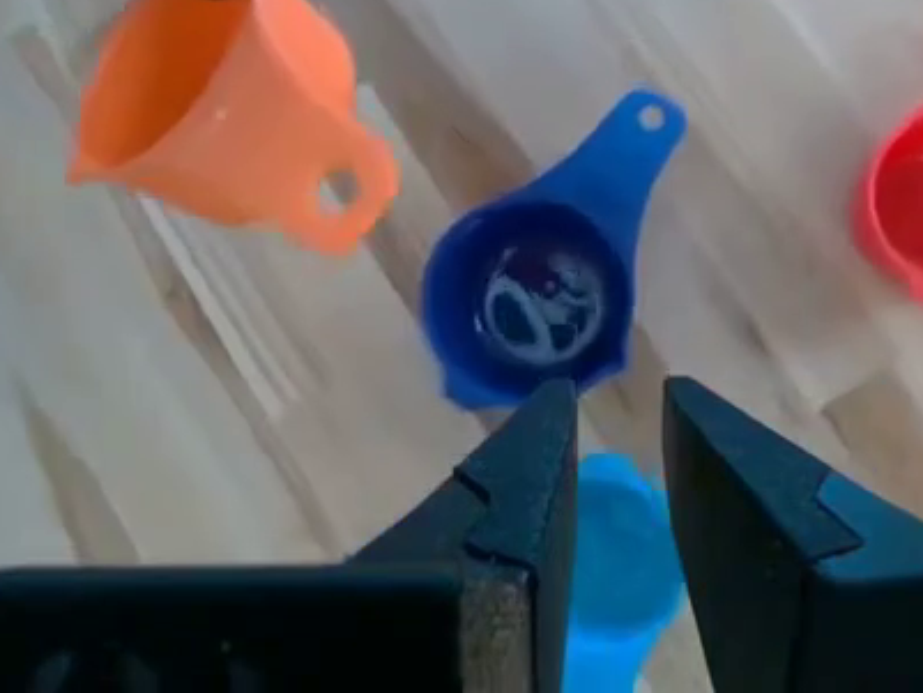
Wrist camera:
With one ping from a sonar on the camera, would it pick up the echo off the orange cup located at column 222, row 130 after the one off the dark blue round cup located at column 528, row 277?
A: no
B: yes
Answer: A
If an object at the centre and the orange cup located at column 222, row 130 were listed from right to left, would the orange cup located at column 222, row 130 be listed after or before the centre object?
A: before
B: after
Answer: B
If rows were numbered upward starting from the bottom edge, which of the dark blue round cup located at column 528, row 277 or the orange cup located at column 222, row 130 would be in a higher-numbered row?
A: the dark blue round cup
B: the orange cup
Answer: B
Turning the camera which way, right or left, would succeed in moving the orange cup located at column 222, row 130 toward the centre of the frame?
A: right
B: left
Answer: B
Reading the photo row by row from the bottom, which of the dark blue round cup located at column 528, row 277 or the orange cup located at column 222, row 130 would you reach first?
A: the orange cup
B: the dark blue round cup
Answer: B
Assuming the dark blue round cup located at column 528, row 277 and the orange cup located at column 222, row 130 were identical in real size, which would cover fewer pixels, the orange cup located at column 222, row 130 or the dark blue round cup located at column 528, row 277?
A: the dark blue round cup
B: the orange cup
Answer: A
